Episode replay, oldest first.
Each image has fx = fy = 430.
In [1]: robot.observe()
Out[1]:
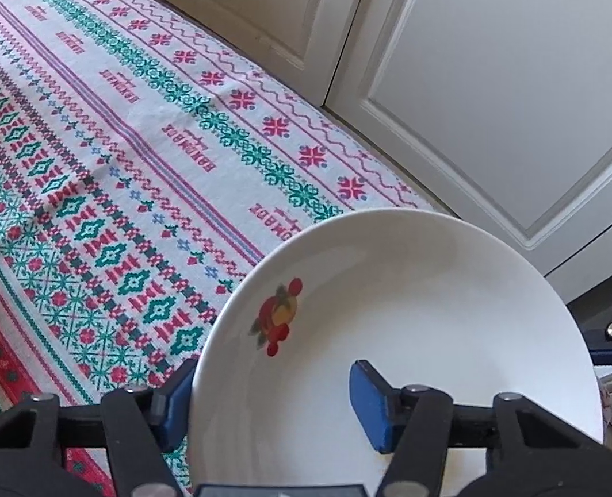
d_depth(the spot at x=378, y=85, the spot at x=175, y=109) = 55.3 cm
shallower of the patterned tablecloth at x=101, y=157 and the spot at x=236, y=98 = the patterned tablecloth at x=101, y=157
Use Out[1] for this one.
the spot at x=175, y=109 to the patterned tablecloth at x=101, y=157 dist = 5.4 cm
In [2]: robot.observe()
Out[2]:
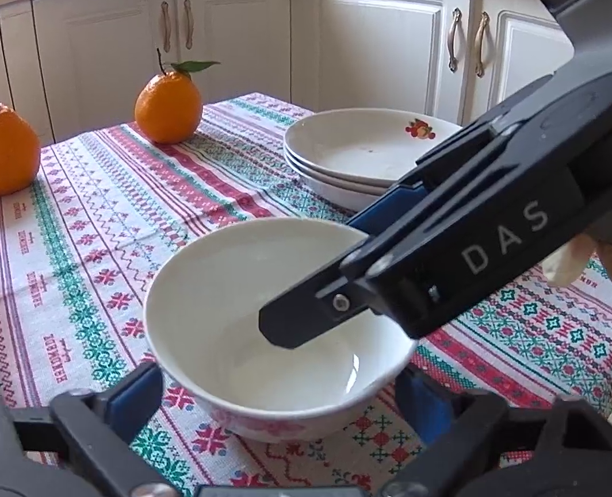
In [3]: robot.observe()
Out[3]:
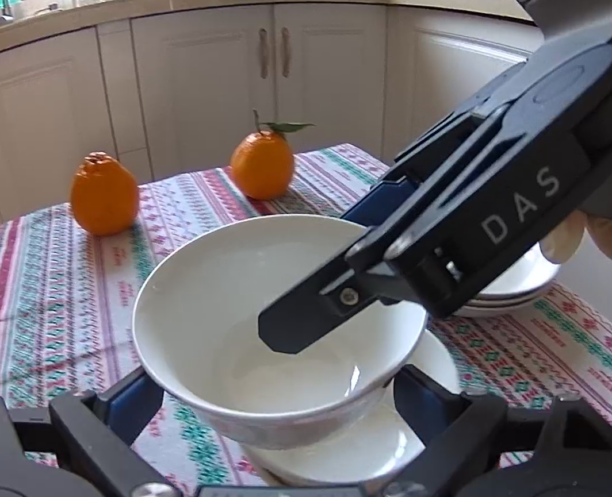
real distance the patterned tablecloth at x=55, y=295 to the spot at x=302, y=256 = 29.5 cm
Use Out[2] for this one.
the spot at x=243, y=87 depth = 124.7 cm
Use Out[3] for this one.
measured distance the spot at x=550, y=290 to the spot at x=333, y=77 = 103.3 cm
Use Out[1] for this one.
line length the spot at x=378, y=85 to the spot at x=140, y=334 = 74.3 cm
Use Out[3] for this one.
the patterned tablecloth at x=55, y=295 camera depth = 36.4 cm
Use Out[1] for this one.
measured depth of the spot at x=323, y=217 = 21.7 cm
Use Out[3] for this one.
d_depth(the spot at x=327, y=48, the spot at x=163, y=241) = 72.5 cm
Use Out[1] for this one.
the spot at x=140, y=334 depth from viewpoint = 16.6 cm
